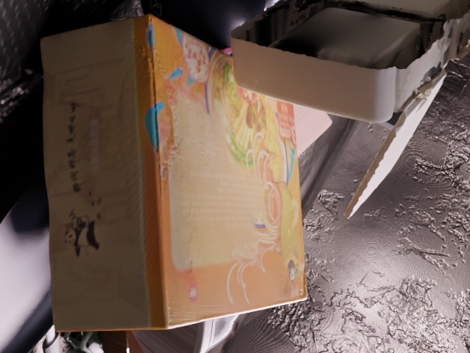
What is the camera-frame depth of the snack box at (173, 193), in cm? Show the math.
Edges: (149, 15), (149, 329)
Physical size across the view ~ 17.9 cm
Size in pixels = 329 - 15 = 314 px
Focal length ~ 780 px
Distance from the camera = focal length * physical size / size in pixels = 780 * 17.9 / 314 = 44.5 cm
